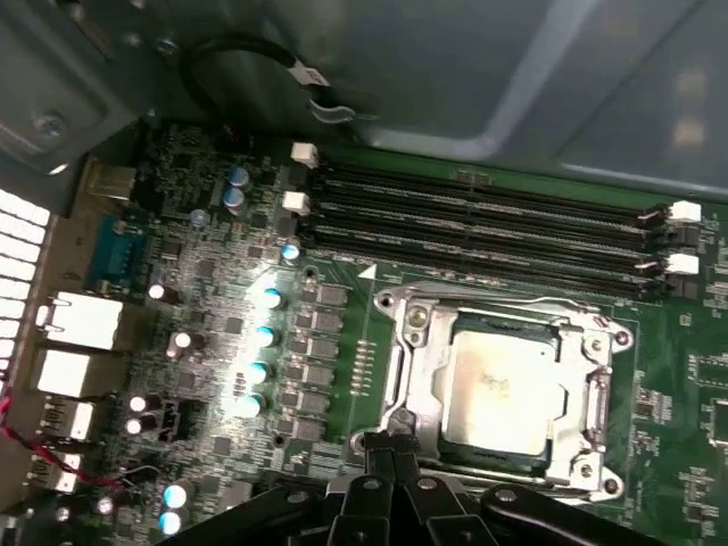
**Question:** What distance is there between the spot at pixel x=22, y=484 and the spot at pixel x=259, y=399?
[1] 8 centimetres
[2] 5 centimetres
**Answer:** 1

**Question:** Looking at this photo, what's the depth of the spot at pixel x=180, y=407?
[1] 17 centimetres
[2] 31 centimetres
[3] 58 centimetres
[4] 9 centimetres
**Answer:** 1

**Question:** Depth estimate for the silvery cpu cover near x=421, y=377, please.
[1] 58 centimetres
[2] 9 centimetres
[3] 17 centimetres
[4] 31 centimetres
**Answer:** 3

**Question:** How far would I have to move to get from the silvery cpu cover near x=421, y=377 to the spot at pixel x=180, y=407 in a straight line?
[1] 9 centimetres
[2] 3 centimetres
[3] 5 centimetres
[4] 16 centimetres
**Answer:** 1

**Question:** Depth-wise, which is further back, the spot at pixel x=618, y=267 or the spot at pixel x=619, y=100?
[1] the spot at pixel x=618, y=267
[2] the spot at pixel x=619, y=100
**Answer:** 1

**Question:** Compute the depth of the spot at pixel x=225, y=291 in camera coordinates.
[1] 18 centimetres
[2] 36 centimetres
**Answer:** 1

**Question:** What depth would a depth sensor at the camera report for the spot at pixel x=22, y=484?
[1] 8 centimetres
[2] 15 centimetres
[3] 55 centimetres
[4] 29 centimetres
**Answer:** 2

**Question:** Looking at this photo, what's the depth of the spot at pixel x=545, y=371?
[1] 17 centimetres
[2] 34 centimetres
[3] 8 centimetres
**Answer:** 1

